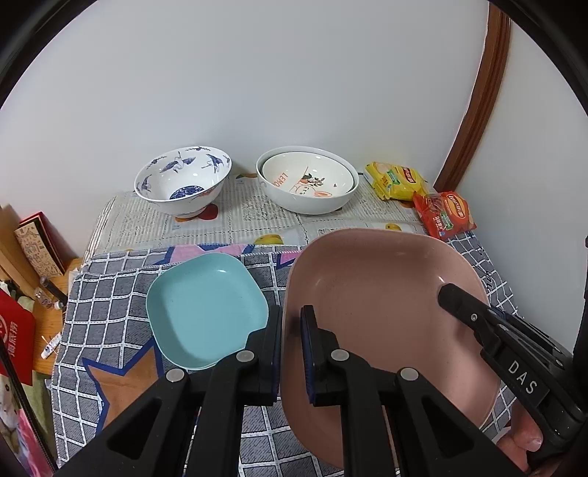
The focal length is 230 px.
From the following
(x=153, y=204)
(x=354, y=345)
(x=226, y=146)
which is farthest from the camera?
(x=226, y=146)

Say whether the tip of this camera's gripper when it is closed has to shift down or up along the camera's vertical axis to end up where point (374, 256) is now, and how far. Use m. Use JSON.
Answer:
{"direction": "up", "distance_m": 0.034}

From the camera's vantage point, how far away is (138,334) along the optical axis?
0.742 feet

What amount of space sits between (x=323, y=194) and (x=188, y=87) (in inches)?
13.87

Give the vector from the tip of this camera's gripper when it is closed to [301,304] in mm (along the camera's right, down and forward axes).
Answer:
(6, -8, -8)

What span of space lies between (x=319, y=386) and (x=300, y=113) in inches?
19.16

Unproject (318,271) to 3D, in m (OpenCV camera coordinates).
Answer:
(0.016, 0.010, 0.134)

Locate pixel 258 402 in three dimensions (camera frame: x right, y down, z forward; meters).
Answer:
(-0.011, 0.050, 0.065)

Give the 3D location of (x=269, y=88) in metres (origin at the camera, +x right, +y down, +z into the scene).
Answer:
(-0.040, -0.328, 0.355)

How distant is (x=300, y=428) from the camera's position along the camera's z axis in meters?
0.083

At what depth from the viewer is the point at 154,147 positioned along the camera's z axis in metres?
0.375

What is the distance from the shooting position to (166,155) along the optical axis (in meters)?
0.375

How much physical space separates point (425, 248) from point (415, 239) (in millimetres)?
12

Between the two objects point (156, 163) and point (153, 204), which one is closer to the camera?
point (153, 204)

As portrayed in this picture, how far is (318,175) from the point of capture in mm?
476

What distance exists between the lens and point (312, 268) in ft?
0.431

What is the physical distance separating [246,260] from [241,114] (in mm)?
299

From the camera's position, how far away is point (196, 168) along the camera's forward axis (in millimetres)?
416

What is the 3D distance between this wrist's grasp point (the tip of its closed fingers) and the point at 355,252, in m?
0.057

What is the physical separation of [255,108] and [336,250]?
1.295 ft

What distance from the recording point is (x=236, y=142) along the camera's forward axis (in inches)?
16.88

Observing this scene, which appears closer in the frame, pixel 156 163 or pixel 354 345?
pixel 354 345

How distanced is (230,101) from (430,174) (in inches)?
25.41

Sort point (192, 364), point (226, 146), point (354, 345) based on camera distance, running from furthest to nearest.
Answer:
1. point (226, 146)
2. point (192, 364)
3. point (354, 345)

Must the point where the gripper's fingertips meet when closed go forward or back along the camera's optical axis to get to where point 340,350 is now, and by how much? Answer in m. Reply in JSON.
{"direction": "back", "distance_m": 0.051}

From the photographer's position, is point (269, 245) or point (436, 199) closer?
point (269, 245)

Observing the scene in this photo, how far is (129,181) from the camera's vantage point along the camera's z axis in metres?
0.404
